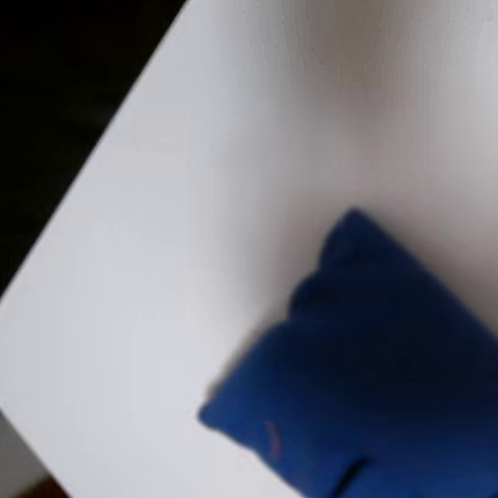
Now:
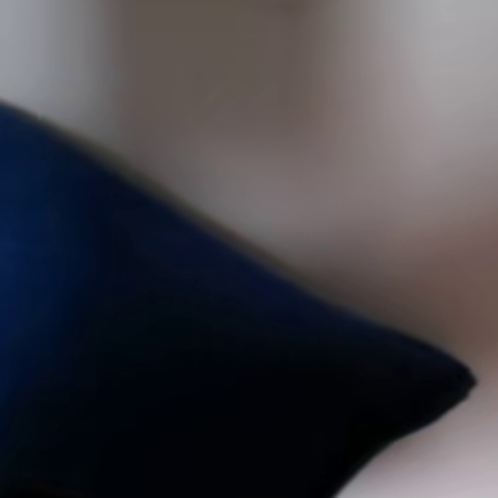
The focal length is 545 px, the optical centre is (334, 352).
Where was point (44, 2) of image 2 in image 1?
[426, 161]
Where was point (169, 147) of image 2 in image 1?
[469, 255]
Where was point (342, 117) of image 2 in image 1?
out of view
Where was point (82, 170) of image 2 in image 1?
[410, 256]
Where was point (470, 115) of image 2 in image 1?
out of view
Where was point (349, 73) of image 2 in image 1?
out of view
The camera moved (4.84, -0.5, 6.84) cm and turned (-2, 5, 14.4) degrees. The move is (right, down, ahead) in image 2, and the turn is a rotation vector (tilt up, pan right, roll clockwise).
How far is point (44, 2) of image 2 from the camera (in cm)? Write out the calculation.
Same point in image 1: (426, 161)
Lens distortion: small
Without the rotation = (426, 161) rotated by (2, -5, -14.4) degrees = (326, 130)
Parallax in x = 326 − 44 = 282 px
Pixels from centre = 326 − 334 = -8 px
Depth = (focal length × move right − pixels from centre × move ahead) ÷ parallax = (545 × 4.84 − (-8) × 6.84) ÷ 282 = (2637.8 − (-54.72)) ÷ 282 = 2692.52 ÷ 282 = 9.5 cm
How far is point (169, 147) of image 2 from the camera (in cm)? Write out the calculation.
Same point in image 1: (469, 255)
Lens distortion: small
Without the rotation = (469, 255) rotated by (2, -5, -14.4) degrees = (391, 213)
Parallax in x = 391 − 169 = 222 px
Pixels from centre = 391 − 334 = 57 px
Depth = (focal length × move right − pixels from centre × move ahead) ÷ parallax = (545 × 4.84 − 57 × 6.84) ÷ 222 = (2637.8 − 389.88) ÷ 222 = 2247.92 ÷ 222 = 10.1 cm
